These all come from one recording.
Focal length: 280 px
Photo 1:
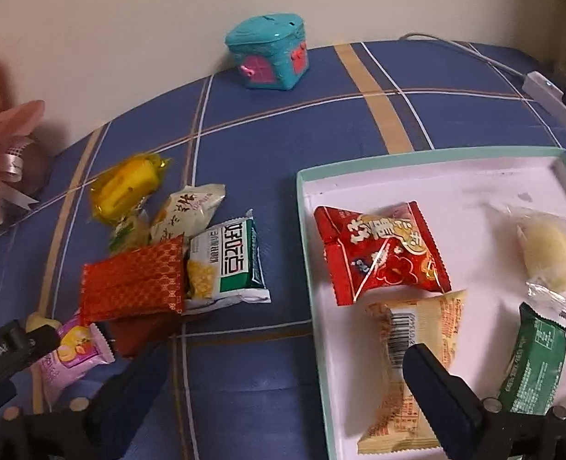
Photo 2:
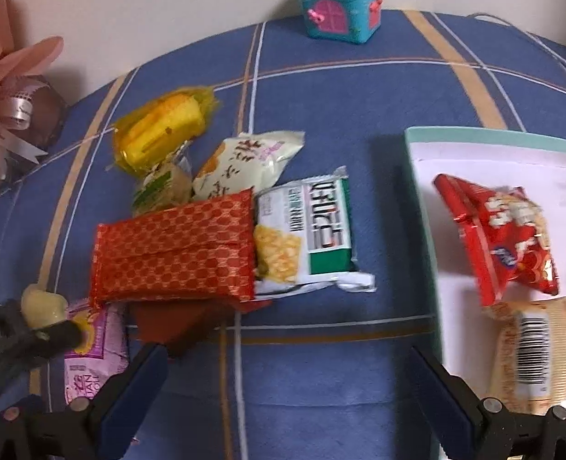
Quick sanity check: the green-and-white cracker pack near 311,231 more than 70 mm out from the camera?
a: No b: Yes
b
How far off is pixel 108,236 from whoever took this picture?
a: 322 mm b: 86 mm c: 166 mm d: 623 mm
c
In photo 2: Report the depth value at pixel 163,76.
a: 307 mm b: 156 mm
a
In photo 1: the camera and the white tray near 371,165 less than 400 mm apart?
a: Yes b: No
a
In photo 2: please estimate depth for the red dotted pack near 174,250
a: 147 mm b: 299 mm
a
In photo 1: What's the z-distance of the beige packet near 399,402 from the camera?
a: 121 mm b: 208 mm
a
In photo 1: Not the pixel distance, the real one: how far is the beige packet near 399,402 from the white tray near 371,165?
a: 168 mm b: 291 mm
a
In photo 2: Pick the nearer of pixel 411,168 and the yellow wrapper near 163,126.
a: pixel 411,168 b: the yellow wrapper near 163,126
a
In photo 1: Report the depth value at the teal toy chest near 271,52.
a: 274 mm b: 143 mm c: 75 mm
a
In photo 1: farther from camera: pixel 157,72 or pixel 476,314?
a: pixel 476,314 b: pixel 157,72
b
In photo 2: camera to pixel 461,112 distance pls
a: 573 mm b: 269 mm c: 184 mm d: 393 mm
c
